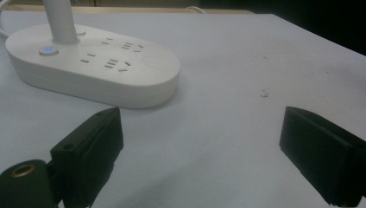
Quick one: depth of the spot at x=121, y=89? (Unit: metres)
0.171 metres
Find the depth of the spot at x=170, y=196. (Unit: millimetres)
133 millimetres
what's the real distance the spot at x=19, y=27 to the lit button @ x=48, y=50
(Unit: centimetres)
14.7 centimetres
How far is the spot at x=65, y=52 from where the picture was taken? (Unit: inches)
7.4 inches
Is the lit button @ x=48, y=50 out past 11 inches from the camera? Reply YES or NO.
NO
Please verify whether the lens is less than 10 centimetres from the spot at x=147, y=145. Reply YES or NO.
NO
